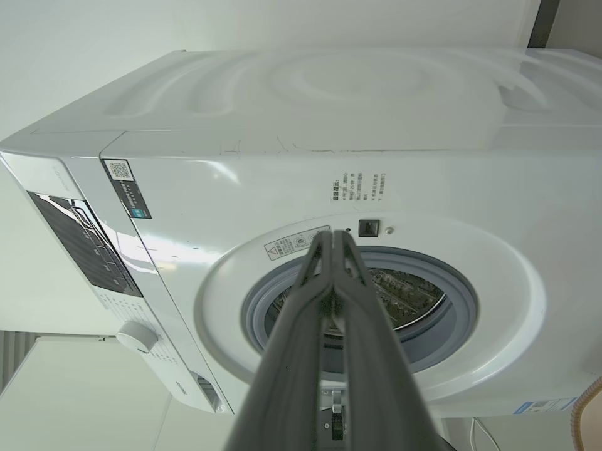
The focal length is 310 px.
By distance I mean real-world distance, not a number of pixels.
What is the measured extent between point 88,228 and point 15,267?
3.973 feet

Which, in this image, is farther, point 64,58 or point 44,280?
point 44,280

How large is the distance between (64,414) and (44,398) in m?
0.138

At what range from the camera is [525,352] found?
0.446 meters

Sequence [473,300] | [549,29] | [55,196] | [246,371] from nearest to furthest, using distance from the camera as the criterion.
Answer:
[55,196] < [473,300] < [246,371] < [549,29]

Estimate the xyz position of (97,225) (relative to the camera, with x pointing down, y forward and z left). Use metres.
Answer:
(0.000, 0.343, 0.212)

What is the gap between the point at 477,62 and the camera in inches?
20.58

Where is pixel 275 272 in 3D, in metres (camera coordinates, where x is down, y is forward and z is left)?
(0.059, 0.393, 0.031)

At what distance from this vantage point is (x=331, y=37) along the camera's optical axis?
71.1cm

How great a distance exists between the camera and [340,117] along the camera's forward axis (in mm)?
323

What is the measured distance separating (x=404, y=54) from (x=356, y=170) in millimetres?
456

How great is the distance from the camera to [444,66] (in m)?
0.498

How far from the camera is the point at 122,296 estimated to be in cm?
43.1

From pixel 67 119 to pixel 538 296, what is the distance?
590 mm

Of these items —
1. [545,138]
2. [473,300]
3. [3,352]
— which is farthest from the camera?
[3,352]

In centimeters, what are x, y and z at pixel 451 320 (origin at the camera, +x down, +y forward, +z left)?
(15.2, 47.8, -24.0)

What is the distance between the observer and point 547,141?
0.255 meters

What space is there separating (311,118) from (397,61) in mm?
328

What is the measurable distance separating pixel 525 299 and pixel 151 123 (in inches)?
19.74

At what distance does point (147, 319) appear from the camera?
1.498ft

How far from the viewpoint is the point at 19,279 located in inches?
49.50

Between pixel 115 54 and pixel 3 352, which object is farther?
pixel 3 352

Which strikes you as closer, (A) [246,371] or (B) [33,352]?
(A) [246,371]
